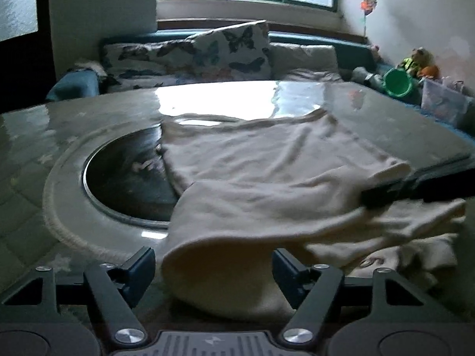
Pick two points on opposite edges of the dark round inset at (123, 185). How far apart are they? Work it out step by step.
Actual size ≈ 8.7 cm
Edge pixels: (87, 194), (166, 175)
Size in pixels = √((166 − 87)² + (194 − 175)²) = 81 px
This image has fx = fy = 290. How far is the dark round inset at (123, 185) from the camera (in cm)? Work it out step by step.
Distance from the camera = focal length × actual size / size in pixels = 290 × 8.7 / 81 = 31.1 cm
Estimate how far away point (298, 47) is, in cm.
190.4
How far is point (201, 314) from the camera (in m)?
0.163
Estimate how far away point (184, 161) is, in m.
0.325
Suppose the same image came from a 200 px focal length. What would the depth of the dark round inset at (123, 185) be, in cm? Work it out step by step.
Distance from the camera = focal length × actual size / size in pixels = 200 × 8.7 / 81 = 21.5 cm
